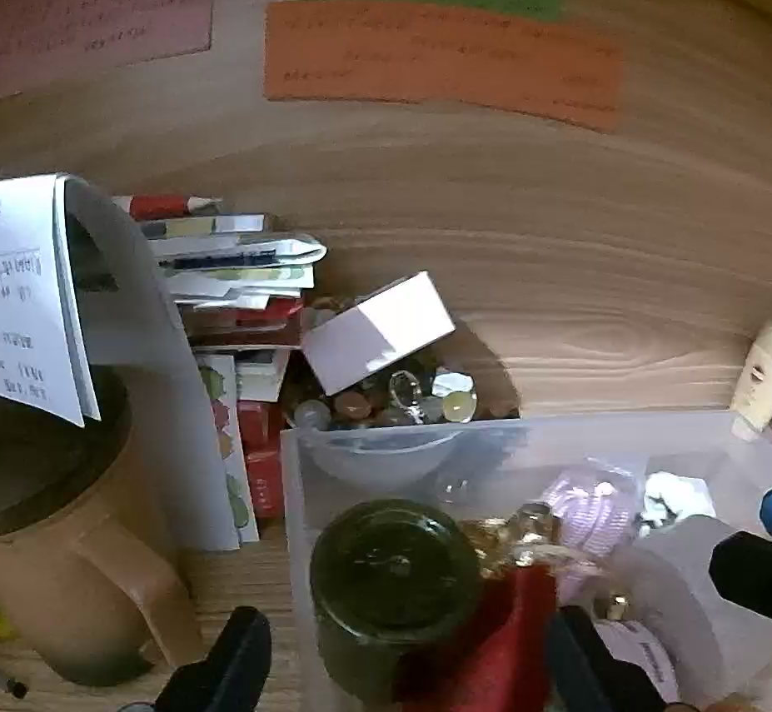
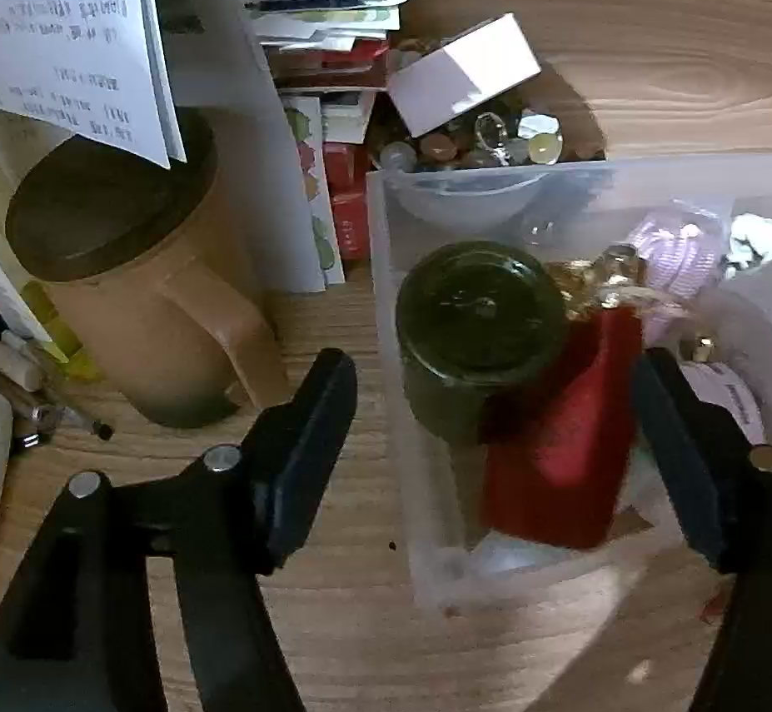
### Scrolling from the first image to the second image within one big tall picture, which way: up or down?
down

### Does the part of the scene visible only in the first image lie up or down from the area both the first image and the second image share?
up

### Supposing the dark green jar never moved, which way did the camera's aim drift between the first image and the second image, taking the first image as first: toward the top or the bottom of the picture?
the bottom

